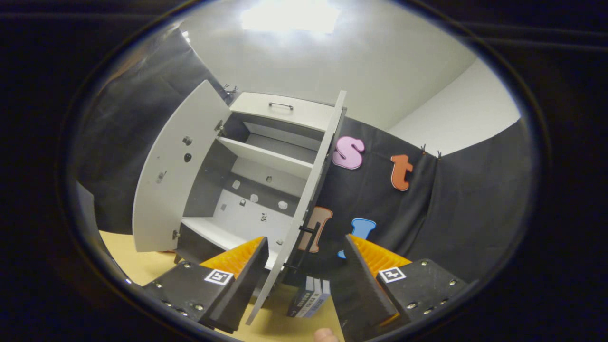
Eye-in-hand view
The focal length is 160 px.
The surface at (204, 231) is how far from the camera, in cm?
53.8
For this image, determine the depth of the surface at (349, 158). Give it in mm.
855
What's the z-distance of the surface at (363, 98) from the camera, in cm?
164.9
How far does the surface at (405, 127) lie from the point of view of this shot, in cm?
160.5
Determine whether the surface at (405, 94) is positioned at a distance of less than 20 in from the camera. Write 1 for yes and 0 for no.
0
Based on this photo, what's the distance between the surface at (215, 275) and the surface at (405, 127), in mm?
2212
